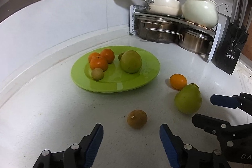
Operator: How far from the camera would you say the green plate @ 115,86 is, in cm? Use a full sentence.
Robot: Looking through the camera, the green plate @ 115,86 is about 19.9 cm away.
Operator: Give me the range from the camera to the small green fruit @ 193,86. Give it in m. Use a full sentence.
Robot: The small green fruit @ 193,86 is at a depth of 0.157 m.
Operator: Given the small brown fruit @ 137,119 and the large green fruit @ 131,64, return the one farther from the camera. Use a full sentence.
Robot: When the small brown fruit @ 137,119 and the large green fruit @ 131,64 are compared by camera distance, the farther is the large green fruit.
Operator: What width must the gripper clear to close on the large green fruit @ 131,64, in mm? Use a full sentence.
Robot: The estimated width of the large green fruit @ 131,64 is 50 mm.
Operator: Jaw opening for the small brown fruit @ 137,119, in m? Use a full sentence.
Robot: The small brown fruit @ 137,119 is approximately 0.028 m in width.
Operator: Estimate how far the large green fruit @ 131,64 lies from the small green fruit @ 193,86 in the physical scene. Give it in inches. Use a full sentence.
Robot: In the real scene, the small green fruit @ 193,86 and the large green fruit @ 131,64 are separated by 5.2 in, point to point.
